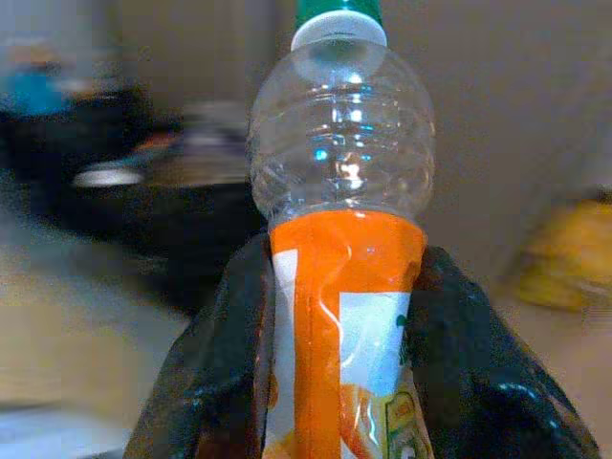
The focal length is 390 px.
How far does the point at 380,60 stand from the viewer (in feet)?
0.30

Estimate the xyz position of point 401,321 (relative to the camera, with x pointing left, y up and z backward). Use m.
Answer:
(-0.019, -0.019, -0.081)

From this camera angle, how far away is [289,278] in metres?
0.08

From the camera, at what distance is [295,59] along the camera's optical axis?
95 millimetres

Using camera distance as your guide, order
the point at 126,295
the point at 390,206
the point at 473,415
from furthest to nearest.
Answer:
the point at 126,295 → the point at 390,206 → the point at 473,415

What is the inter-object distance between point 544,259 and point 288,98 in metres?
1.01

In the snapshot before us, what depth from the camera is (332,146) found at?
0.285ft

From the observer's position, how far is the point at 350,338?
78mm

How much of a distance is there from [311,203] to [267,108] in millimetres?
30

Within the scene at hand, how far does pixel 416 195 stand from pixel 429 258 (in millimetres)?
16

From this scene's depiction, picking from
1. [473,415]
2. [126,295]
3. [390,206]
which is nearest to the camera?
[473,415]

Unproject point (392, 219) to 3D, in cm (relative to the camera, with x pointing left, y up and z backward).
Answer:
(-1.8, 0.2, -8.3)

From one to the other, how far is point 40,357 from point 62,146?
1.592 ft

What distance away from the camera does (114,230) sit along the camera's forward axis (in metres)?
0.84

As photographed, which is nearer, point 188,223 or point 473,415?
point 473,415

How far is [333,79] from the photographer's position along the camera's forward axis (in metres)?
0.09

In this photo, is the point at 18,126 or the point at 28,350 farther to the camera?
the point at 18,126

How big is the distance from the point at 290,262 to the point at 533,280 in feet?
3.43

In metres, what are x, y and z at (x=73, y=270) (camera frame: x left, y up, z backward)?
(0.598, -0.101, -0.993)

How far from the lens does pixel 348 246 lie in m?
0.08

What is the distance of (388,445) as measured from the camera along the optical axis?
76mm

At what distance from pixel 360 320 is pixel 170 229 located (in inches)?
30.89
